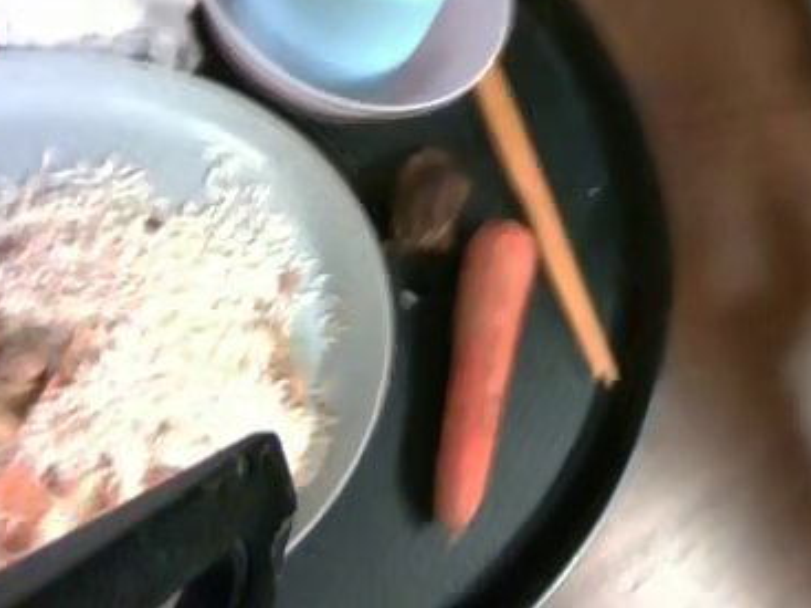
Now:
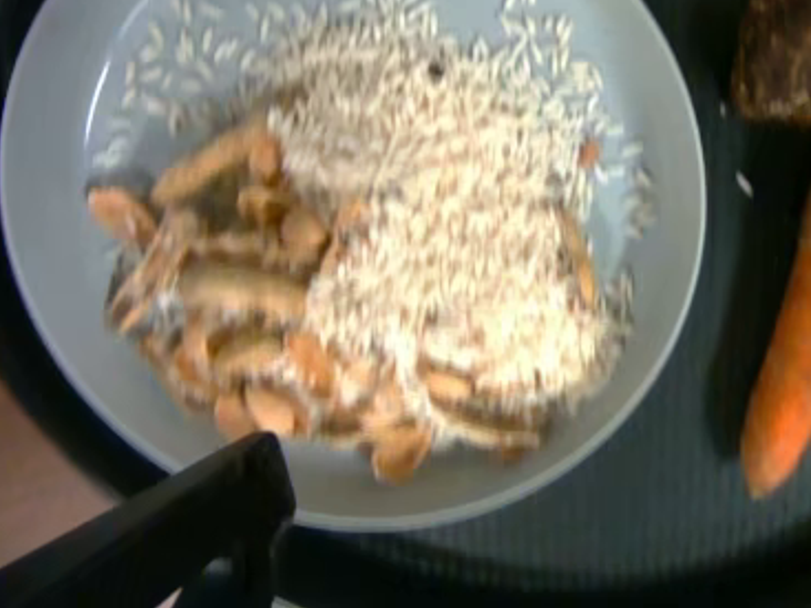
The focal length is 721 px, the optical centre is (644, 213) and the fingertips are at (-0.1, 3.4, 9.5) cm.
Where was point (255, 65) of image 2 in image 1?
out of view
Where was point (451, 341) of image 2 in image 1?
[184, 443]
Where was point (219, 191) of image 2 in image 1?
out of view
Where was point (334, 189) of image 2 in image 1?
[57, 323]
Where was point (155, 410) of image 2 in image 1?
out of view
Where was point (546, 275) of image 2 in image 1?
[262, 380]
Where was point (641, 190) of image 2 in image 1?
[333, 307]
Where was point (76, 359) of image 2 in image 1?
out of view
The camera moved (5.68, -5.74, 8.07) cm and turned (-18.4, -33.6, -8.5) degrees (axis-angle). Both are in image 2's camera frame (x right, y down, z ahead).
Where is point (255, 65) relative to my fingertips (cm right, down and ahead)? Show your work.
Match in image 1: out of view, so can't triangulate
Depth ≈ 20.0 cm
Right of the camera = (x − centre x) × depth ÷ focal length = (255 − 644) × 20.0 ÷ 721 = -10.8 cm
Down from the camera = (y − centre y) × depth ÷ focal length = (65 − 213) × 20.0 ÷ 721 = -4.1 cm
Offset = (right, down, depth) − fingertips = (-10.8, -4.1, 20.0) − (-0.1, 3.4, 9.5) = (-10.7, -7.5, 10.5) cm
Between the fingers? no
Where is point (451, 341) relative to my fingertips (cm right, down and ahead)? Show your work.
Match in image 1: (184, 443)
Lens distortion: small
Corrected for the turn = (184, 443) rotated by (18.4, 33.6, 8.5) degrees = (658, 154)
Parallax in x = 658 − 451 = 207 px
Pixels from centre = 658 − 644 = 14 px
Depth = (focal length × move right − pixels from centre × move ahead) ÷ parallax = (721 × 5.68 − 14 × 8.07) ÷ 207 = (4095.28 − 112.98) ÷ 207 = 3982.3 ÷ 207 = 19.2 cm
Right of the camera = (x − centre x) × depth ÷ focal length = (451 − 644) × 19.2 ÷ 721 = -5.1 cm
Down from the camera = (y − centre y) × depth ÷ focal length = (341 − 213) × 19.2 ÷ 721 = 3.4 cm
Offset = (right, down, depth) − fingertips = (-5.1, 3.4, 19.2) − (-0.1, 3.4, 9.5) = (-5.0, 0.0, 9.7) cm
Between the fingers? no
